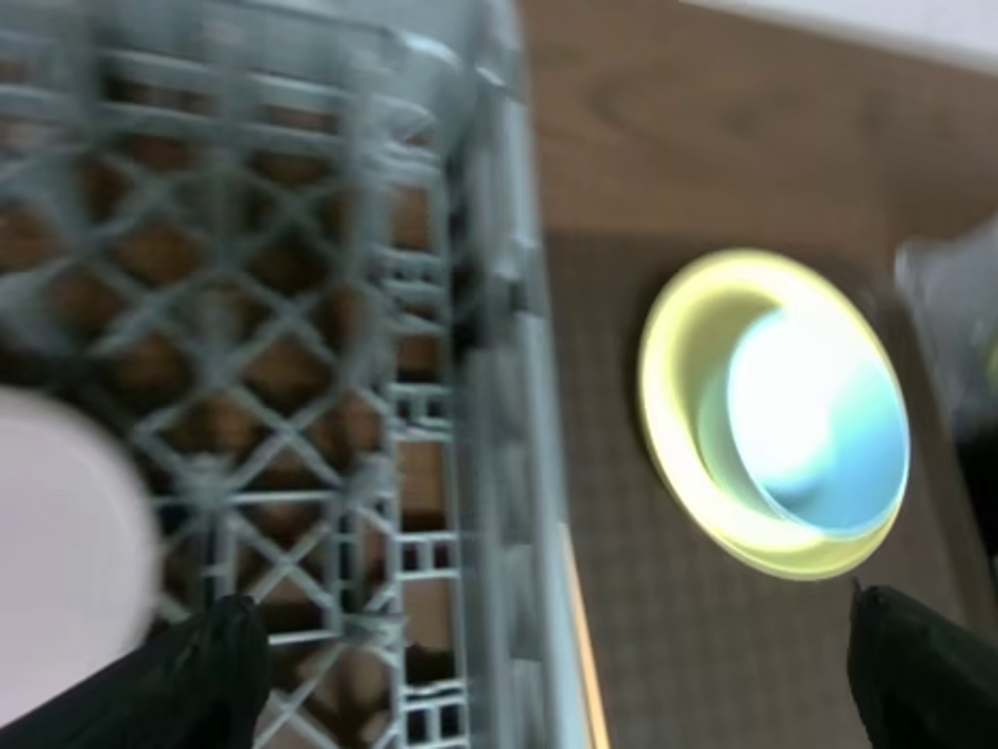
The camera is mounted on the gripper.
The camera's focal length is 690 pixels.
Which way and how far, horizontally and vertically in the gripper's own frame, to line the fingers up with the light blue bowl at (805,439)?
Move 154 mm to the right and 139 mm down.
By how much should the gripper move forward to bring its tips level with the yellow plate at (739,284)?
325 mm from the fingertips.
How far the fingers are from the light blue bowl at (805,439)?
About 353 mm.
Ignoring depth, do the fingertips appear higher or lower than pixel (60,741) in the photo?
In the photo, the fingertips appear higher than pixel (60,741).
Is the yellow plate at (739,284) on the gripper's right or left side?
Right, no doubt.
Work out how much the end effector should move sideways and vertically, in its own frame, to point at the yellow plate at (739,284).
Aligning the claw with the yellow plate at (739,284) in the tool frame takes 114 mm to the right and 55 mm down.
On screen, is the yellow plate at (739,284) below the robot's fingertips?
No.
